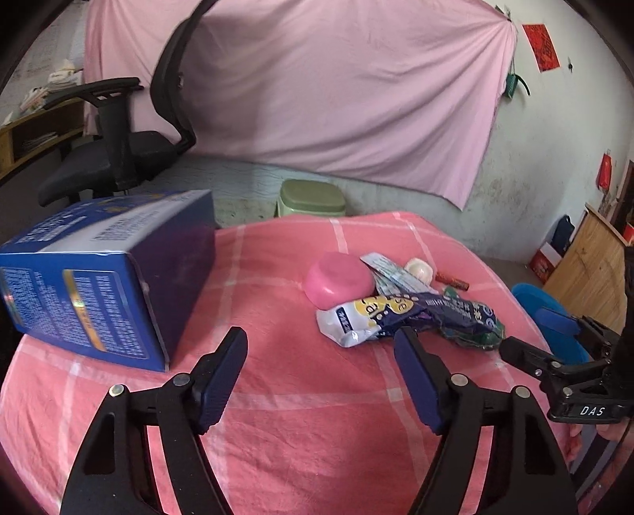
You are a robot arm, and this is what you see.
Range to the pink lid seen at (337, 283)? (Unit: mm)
176mm, roughly.
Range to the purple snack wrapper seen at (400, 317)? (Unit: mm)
144mm, roughly.
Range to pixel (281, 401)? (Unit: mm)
114mm, roughly.
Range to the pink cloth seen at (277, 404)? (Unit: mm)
112mm, roughly.
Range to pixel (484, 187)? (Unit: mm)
1057mm, roughly.
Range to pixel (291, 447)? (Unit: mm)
95mm, roughly.
